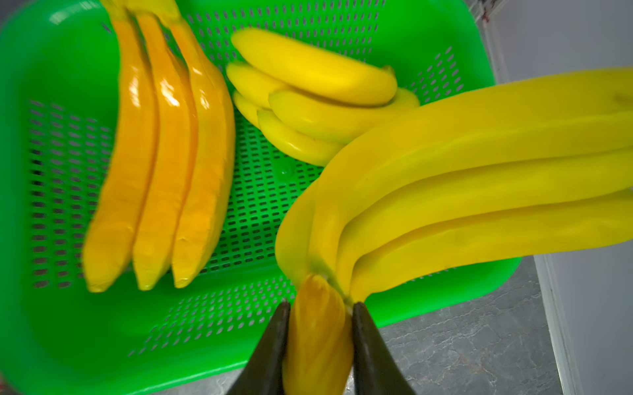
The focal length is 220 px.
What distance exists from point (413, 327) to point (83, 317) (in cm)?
29.6

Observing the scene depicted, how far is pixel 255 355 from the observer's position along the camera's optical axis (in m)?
0.07

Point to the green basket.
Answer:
(51,86)

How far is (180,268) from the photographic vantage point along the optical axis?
0.587 ft

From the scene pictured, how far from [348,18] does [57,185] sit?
0.922 feet

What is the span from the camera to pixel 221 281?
22.4 centimetres

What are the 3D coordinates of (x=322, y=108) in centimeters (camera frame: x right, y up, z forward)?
(0.4, 6.6, 18.8)

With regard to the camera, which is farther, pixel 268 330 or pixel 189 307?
pixel 189 307

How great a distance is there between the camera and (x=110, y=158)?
0.696 ft

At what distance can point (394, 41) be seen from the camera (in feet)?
0.77

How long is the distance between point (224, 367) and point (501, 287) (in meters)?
0.31

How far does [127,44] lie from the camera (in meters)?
0.18

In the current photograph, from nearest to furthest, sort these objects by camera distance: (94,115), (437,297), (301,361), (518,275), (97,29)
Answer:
(301,361) < (437,297) < (97,29) < (94,115) < (518,275)

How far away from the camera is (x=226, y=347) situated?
14.4 cm

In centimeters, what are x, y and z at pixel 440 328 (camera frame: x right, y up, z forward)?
(14.0, -14.5, 25.3)

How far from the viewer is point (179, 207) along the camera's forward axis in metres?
0.20

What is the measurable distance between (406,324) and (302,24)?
312mm

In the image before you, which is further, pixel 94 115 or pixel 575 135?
pixel 94 115
